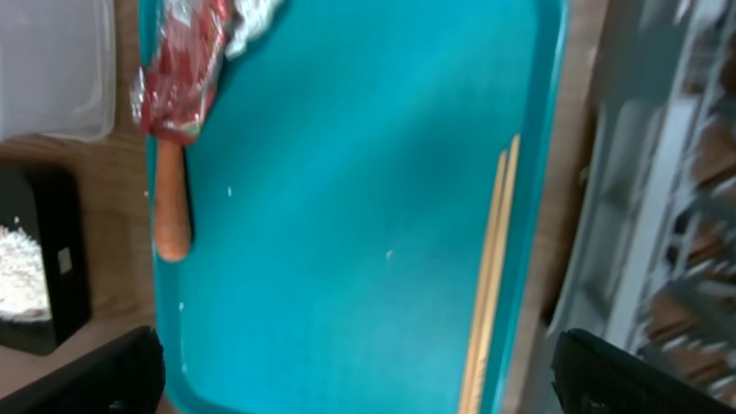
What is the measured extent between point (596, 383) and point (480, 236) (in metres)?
0.223

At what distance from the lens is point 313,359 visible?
0.365 m

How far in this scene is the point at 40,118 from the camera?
0.288 meters

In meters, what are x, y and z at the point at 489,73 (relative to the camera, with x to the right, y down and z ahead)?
(0.079, -0.087, 0.272)

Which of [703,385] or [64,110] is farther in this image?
[64,110]

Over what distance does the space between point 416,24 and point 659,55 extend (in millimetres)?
145

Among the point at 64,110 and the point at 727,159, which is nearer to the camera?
the point at 727,159

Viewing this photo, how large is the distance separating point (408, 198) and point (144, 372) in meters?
0.237

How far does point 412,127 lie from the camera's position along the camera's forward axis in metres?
0.294

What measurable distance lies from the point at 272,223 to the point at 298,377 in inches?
5.67

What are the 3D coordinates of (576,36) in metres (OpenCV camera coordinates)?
(0.128, -0.105, 0.255)

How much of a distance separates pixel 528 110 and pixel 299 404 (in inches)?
12.42

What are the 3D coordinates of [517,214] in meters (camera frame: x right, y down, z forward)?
(0.102, 0.005, 0.285)

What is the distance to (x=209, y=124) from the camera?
334 mm

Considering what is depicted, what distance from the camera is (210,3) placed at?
267 mm

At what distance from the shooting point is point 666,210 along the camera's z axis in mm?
180

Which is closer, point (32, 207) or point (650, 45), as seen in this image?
point (650, 45)

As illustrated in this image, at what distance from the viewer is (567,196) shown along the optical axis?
0.279 metres

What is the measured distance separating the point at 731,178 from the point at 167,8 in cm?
38.2

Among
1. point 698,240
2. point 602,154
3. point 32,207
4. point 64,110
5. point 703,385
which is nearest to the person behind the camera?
point 602,154

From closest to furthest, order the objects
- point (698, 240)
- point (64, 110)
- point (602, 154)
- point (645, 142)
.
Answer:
point (645, 142) < point (602, 154) < point (698, 240) < point (64, 110)

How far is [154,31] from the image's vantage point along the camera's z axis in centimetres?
31.6

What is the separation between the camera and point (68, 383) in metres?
0.065
